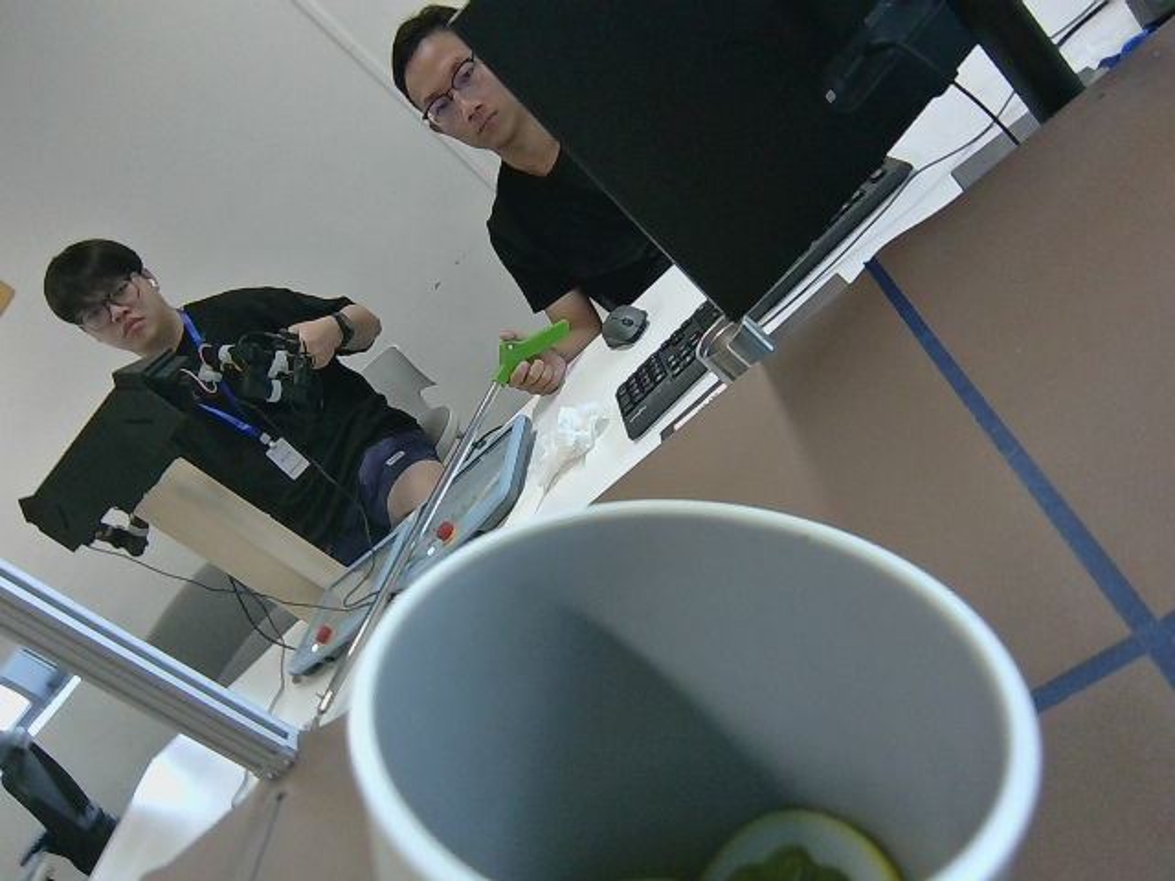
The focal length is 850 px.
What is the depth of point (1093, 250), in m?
0.48
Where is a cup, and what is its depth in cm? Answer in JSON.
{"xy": [621, 680], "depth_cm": 15.7}
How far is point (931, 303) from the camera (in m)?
0.57
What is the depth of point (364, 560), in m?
1.55
